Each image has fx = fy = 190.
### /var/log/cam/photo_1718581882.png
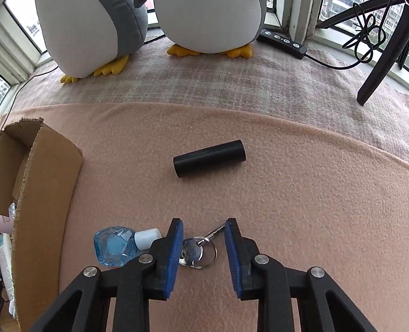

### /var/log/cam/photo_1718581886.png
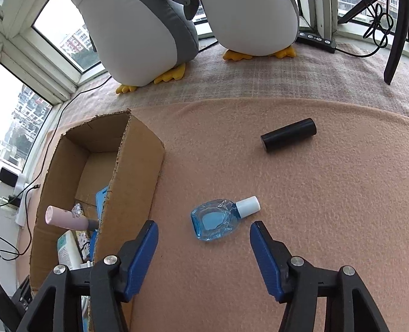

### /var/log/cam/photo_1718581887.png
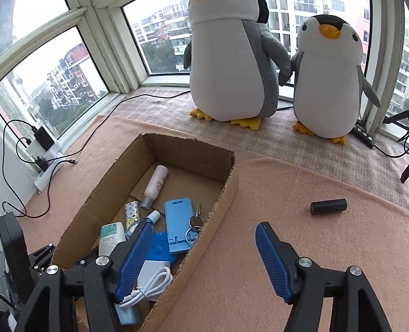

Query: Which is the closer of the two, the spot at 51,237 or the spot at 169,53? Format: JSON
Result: {"value": "spot at 51,237"}
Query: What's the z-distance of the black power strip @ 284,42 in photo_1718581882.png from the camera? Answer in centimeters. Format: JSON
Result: {"value_cm": 18.5}
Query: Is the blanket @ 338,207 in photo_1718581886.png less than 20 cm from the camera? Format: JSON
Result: {"value": true}
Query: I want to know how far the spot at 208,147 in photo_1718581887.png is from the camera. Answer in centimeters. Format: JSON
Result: {"value_cm": 23.3}
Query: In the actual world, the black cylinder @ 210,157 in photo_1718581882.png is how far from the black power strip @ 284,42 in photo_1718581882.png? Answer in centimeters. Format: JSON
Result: {"value_cm": 19.1}
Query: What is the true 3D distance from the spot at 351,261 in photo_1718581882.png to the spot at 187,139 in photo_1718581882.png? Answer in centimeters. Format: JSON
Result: {"value_cm": 17.5}
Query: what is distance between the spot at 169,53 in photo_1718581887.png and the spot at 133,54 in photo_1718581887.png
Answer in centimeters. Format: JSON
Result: {"value_cm": 13.4}
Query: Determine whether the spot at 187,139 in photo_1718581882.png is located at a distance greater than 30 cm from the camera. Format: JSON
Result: {"value": false}
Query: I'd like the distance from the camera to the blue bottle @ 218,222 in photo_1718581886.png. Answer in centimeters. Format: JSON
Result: {"value_cm": 14.1}
